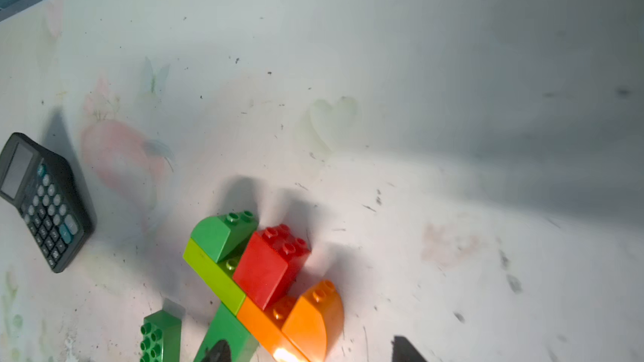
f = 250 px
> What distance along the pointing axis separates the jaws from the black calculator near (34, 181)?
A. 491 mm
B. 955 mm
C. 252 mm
C. 252 mm
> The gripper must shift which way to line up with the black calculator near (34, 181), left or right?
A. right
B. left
B. left
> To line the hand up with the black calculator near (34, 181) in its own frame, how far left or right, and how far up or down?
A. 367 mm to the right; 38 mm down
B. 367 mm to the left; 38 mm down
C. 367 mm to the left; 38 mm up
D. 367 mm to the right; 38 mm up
B. 367 mm to the left; 38 mm down
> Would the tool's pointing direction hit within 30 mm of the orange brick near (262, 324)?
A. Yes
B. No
B. No
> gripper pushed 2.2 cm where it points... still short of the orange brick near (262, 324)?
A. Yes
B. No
A. Yes
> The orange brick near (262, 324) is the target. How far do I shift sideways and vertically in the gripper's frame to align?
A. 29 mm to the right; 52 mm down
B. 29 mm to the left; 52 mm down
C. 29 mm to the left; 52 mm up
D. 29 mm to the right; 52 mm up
B. 29 mm to the left; 52 mm down
